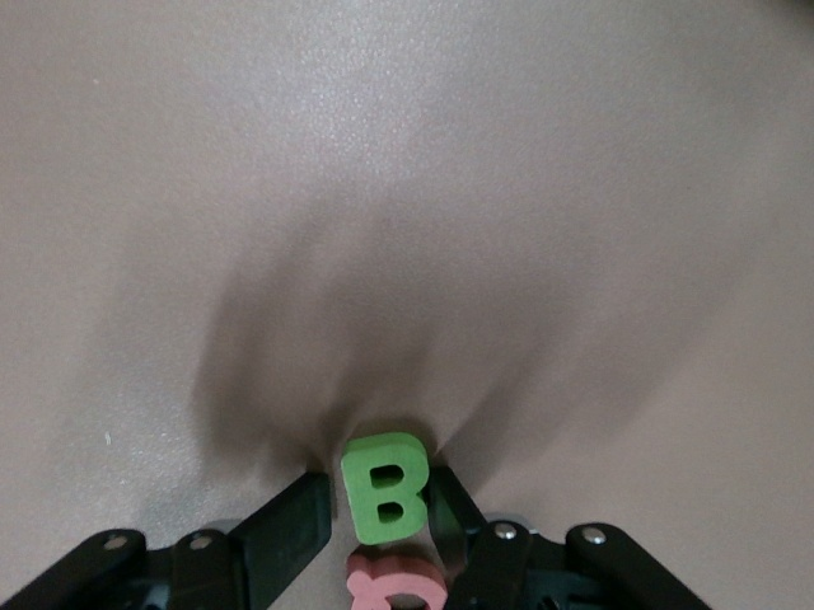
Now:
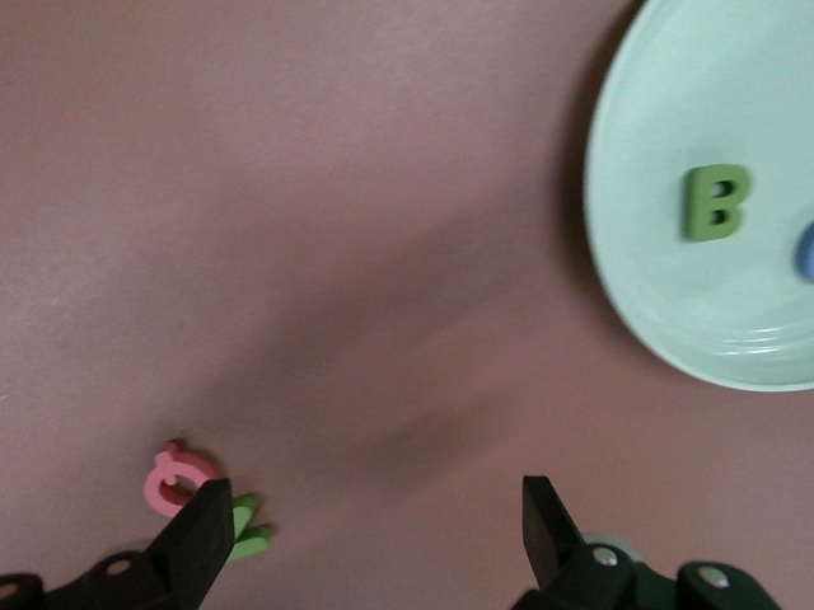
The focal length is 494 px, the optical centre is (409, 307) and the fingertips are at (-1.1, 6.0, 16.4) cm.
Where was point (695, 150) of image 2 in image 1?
out of view
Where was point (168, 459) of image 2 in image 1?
[364, 579]
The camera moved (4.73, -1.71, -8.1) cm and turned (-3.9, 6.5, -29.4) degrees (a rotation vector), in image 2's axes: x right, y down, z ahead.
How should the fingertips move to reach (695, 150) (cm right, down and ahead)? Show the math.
Same point in image 1: out of view, so can't triangulate
Depth by eye ≈ 20.6 cm
Right of the camera = (x - centre x) * depth / focal length = (695 - 409) * 20.6 / 494 = 11.9 cm
Down from the camera = (y - centre y) * depth / focal length = (150 - 307) * 20.6 / 494 = -6.5 cm
Offset = (right, down, depth) - fingertips = (11.9, -6.5, 20.6) - (-1.1, 6.0, 16.4) = (13.0, -12.5, 4.2) cm
Between the fingers? no
